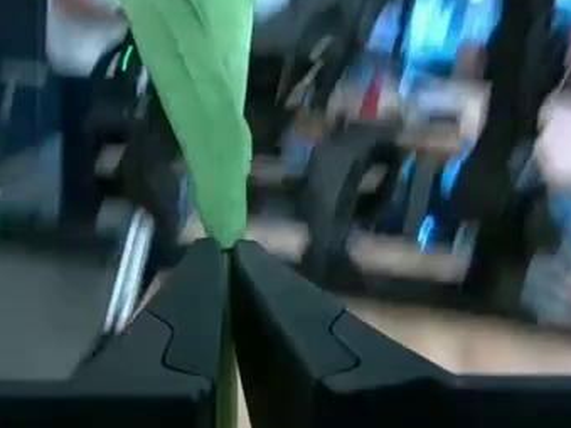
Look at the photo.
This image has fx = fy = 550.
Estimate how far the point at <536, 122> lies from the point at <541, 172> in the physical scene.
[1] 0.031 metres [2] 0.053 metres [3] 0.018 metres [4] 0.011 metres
2
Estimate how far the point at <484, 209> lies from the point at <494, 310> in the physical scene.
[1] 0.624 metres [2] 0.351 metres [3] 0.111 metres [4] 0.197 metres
3
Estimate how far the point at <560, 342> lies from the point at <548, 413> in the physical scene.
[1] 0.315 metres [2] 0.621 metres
2
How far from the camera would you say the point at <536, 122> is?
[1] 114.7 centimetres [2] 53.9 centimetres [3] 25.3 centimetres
2
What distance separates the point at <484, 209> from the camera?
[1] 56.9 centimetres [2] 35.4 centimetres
1
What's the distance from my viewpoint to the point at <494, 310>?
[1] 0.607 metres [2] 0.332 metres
1
